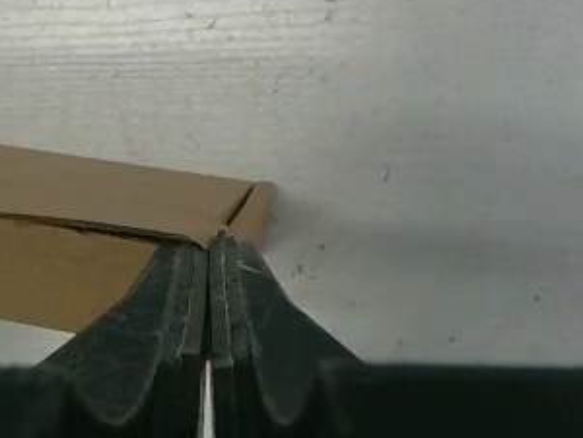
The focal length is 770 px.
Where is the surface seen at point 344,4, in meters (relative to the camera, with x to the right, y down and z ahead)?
(0.016, -0.066, 0.232)

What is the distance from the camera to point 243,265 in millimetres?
121

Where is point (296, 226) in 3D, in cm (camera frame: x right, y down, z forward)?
(0.1, 0.2, 24.3)

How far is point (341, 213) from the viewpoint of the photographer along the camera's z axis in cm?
24.2

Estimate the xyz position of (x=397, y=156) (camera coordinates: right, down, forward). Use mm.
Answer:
(32, -20, 239)

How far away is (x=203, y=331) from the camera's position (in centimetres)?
9.8

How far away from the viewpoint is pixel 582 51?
0.23 meters

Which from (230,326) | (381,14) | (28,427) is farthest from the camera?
(381,14)

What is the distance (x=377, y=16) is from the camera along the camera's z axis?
0.23 metres

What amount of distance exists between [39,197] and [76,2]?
0.09m

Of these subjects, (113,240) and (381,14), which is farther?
(381,14)

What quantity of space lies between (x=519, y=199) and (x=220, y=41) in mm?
103

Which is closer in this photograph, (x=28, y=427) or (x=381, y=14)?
(x=28, y=427)

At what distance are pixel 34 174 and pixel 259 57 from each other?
0.257 feet

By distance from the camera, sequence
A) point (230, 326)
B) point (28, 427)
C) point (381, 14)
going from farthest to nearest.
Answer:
point (381, 14) → point (230, 326) → point (28, 427)

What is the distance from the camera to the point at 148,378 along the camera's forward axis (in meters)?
0.08

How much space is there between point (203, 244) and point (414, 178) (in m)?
0.12

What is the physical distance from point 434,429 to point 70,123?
0.23m

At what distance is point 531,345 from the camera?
0.25m

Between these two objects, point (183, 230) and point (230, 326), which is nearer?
point (230, 326)

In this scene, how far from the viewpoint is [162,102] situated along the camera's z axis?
239 mm

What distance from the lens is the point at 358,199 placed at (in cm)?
24.1

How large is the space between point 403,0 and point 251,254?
0.428 feet
